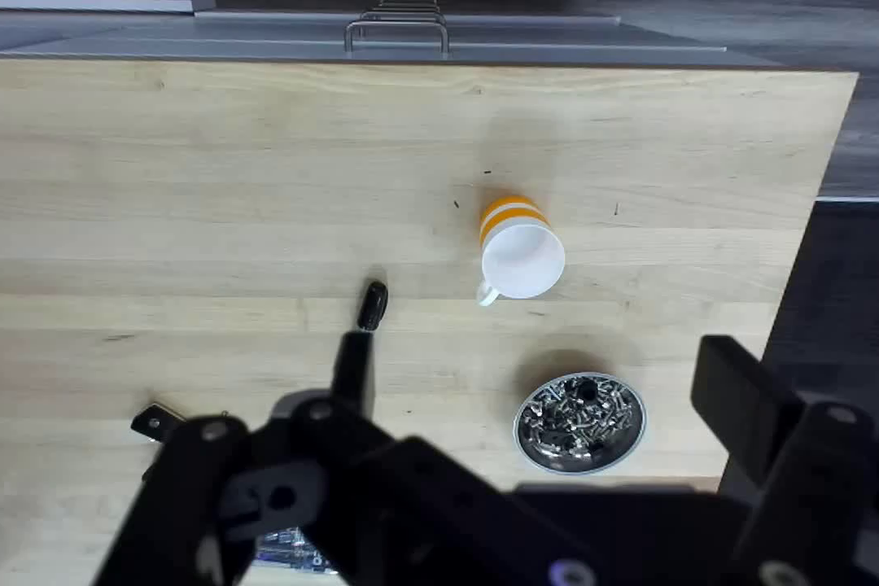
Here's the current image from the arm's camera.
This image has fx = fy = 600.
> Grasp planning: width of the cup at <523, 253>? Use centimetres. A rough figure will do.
about 7 cm
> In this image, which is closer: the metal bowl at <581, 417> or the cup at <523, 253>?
the cup
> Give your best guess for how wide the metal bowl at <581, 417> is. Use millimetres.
about 148 mm
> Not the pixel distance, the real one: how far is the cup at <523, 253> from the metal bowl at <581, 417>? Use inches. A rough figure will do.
about 10 in
